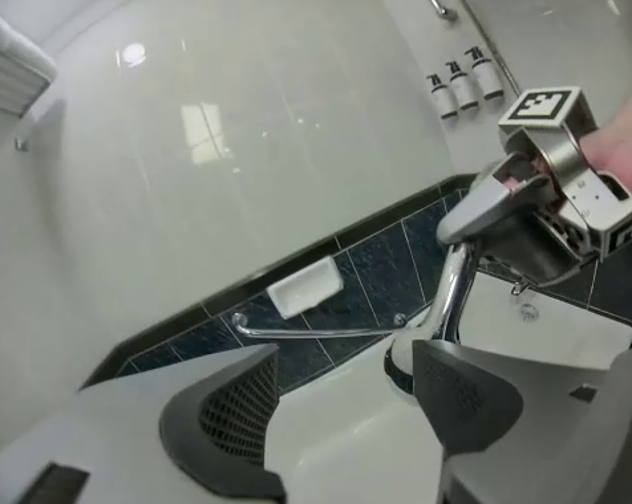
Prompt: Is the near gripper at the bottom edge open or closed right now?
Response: Open, jaws apart

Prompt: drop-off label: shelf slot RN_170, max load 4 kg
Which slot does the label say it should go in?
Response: Shelf slot RN_170

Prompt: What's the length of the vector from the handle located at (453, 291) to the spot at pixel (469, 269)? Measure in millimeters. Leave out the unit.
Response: 24

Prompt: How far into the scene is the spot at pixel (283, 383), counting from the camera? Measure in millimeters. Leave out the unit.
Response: 714

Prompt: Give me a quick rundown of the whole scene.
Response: It's a bathroom with glossy pale wall tiles above a band of dark blue ones. There's a white soap dish and a chrome bar on the wall, plus three pump bottles mounted higher up. A second hand-held gripper with black-and-white square markers is on the right, next to a chrome tube.

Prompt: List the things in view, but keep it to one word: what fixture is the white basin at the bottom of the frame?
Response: Bathtub

